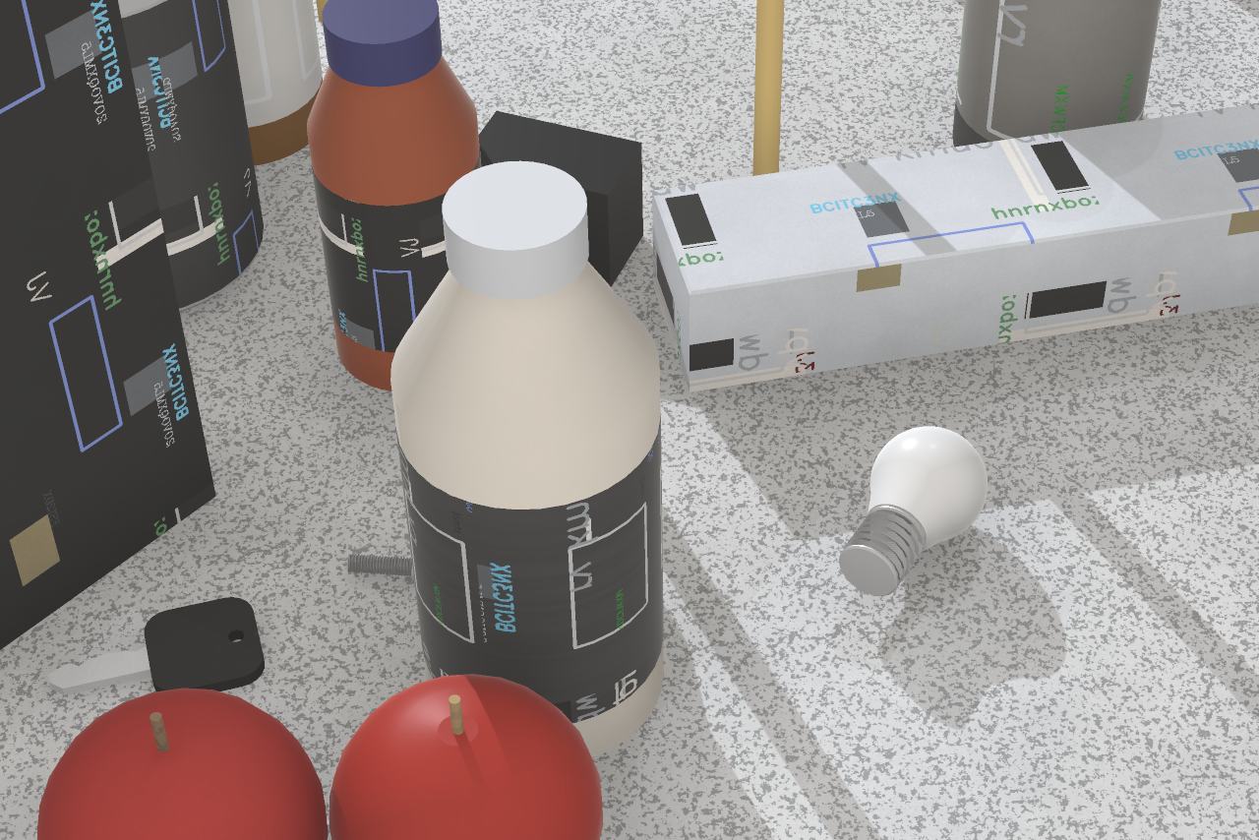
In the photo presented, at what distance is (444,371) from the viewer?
0.49 m

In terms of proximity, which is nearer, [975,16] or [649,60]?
[975,16]

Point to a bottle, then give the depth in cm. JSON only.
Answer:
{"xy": [534, 458], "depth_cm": 48.8}

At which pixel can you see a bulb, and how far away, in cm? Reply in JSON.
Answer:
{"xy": [914, 506], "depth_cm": 58.7}

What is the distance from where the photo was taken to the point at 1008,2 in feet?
2.23

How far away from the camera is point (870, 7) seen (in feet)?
2.61

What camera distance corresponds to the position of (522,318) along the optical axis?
481mm

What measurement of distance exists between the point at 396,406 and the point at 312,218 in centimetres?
22.5

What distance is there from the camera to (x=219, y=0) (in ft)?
2.10

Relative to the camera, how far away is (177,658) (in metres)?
0.58

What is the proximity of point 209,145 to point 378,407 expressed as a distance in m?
0.09

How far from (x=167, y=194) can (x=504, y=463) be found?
20.5 centimetres

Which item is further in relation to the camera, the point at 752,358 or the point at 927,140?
the point at 927,140

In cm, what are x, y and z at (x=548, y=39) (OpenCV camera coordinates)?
(-2.7, -12.9, 78.5)

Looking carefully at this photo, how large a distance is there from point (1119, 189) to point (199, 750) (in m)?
0.32

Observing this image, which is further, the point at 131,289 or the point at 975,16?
the point at 975,16

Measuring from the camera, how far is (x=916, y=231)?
0.65 meters

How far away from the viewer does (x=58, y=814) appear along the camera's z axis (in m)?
0.49

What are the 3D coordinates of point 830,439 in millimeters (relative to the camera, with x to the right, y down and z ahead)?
(55, 5, 640)
